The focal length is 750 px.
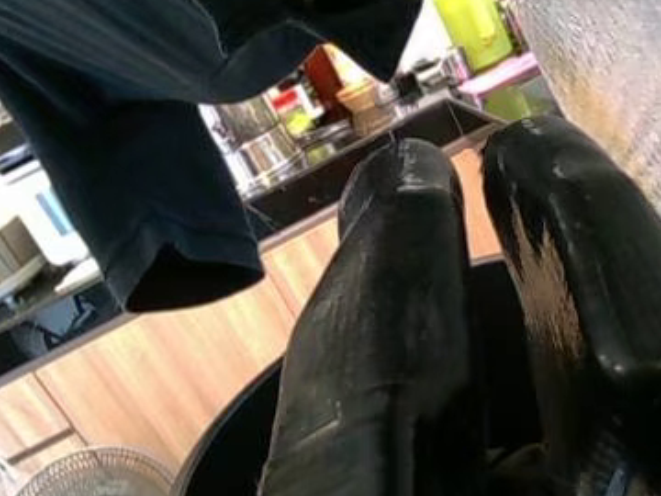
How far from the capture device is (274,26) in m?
0.32

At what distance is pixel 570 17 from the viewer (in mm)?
228

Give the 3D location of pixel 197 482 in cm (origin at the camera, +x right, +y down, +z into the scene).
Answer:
(-7.1, 12.7, 42.8)

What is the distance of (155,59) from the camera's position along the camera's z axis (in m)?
0.47

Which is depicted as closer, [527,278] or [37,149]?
[527,278]

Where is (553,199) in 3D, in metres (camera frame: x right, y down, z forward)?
(0.022, -0.005, 0.071)

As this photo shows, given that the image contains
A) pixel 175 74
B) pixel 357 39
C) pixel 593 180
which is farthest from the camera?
pixel 175 74

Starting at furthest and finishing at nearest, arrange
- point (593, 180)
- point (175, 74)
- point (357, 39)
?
point (175, 74)
point (357, 39)
point (593, 180)

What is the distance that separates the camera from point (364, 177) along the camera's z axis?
8.3 cm

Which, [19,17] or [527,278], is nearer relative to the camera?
[527,278]

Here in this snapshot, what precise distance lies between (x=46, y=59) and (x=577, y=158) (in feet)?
1.77

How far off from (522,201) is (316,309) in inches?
1.03

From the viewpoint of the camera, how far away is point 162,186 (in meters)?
0.60

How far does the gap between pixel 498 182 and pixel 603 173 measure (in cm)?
1.4

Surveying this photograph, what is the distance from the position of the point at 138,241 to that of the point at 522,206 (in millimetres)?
538

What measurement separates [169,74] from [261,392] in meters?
0.21

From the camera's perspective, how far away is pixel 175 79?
49.2 centimetres

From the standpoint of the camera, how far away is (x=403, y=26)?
1.134 feet

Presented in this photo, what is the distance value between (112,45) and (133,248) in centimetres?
17.4

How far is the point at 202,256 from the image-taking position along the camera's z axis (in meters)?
0.60

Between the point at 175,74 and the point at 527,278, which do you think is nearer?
the point at 527,278

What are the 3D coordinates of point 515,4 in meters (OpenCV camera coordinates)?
(0.086, -0.114, 0.332)

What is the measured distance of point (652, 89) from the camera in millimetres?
182
